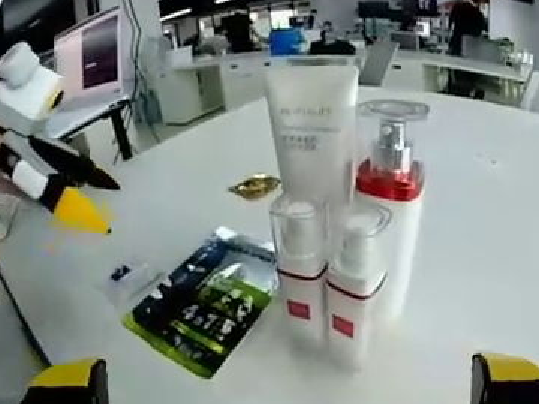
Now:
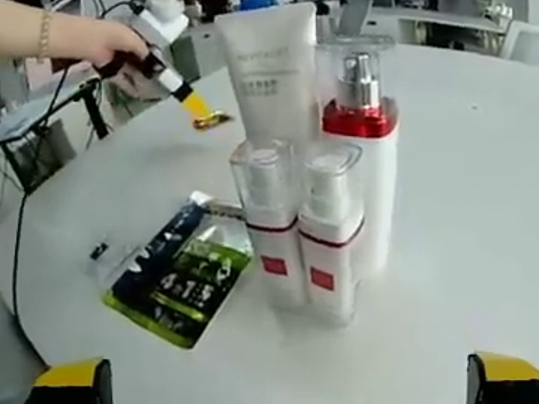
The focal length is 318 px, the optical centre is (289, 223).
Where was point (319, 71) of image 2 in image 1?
[357, 132]
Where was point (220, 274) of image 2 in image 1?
[241, 310]
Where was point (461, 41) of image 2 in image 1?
[482, 88]
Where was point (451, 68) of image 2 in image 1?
[473, 119]
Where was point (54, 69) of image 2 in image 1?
[86, 84]
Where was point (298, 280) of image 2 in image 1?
[320, 325]
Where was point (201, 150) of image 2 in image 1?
[228, 184]
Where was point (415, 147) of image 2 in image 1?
[438, 198]
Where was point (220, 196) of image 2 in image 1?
[245, 234]
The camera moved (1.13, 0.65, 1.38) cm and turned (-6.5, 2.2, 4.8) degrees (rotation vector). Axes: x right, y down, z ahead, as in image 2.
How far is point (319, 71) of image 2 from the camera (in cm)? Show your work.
In image 1: (357, 132)
Lens distortion: too large to triangulate
Depth by eye ≈ 15.7 cm
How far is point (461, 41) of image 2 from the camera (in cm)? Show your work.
In image 1: (482, 88)
Lens distortion: too large to triangulate
Depth by eye ≈ 240.5 cm
